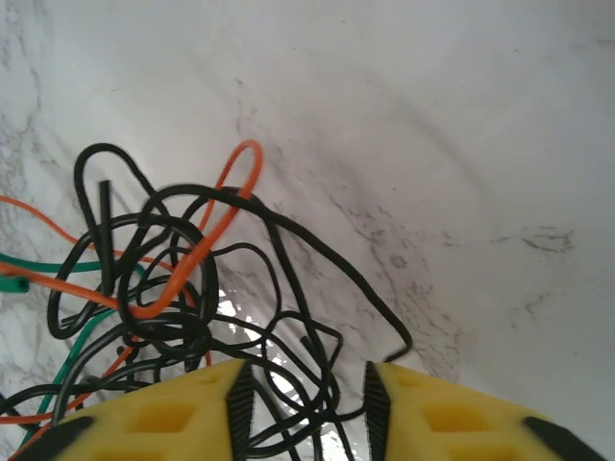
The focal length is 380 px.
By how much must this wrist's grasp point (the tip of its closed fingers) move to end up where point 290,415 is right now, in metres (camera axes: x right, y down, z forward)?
(-0.006, 0.029, 0.040)

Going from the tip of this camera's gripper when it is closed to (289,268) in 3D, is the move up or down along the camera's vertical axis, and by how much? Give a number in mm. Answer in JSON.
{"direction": "up", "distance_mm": 23}

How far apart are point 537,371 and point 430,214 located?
5.7 centimetres

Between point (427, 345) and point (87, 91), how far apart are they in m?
0.16

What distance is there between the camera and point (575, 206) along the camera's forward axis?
0.362 feet

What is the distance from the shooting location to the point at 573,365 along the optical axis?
110 millimetres

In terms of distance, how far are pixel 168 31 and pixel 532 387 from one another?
0.582 feet

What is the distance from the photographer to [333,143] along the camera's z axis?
12.9 centimetres

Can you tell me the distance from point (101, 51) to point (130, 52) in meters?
0.01

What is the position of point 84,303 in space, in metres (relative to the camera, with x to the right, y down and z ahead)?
(-0.093, 0.029, 0.157)

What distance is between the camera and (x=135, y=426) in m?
0.07

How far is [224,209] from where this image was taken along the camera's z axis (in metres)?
0.14

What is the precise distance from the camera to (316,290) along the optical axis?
13.1 centimetres

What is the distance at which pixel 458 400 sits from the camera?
0.07 metres

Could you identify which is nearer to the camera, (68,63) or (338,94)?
(338,94)

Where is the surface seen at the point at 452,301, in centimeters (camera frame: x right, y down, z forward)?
(4.6, 2.1, 11.9)

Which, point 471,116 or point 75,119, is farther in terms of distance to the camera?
point 75,119

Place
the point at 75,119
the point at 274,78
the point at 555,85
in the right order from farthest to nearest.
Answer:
the point at 75,119, the point at 274,78, the point at 555,85

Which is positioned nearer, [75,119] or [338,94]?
[338,94]

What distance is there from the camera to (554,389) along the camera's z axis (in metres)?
0.11

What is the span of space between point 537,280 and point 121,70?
0.17m

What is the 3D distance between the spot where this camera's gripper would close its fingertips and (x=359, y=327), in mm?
38

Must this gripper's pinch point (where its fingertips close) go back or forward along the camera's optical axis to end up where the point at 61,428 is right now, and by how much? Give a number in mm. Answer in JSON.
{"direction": "back", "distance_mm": 32}

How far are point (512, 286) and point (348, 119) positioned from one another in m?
0.07

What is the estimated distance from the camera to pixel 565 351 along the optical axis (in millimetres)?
111

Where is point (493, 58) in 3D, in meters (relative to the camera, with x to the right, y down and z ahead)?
(0.057, -0.054, 0.116)

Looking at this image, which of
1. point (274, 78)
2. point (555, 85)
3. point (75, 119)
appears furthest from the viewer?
point (75, 119)
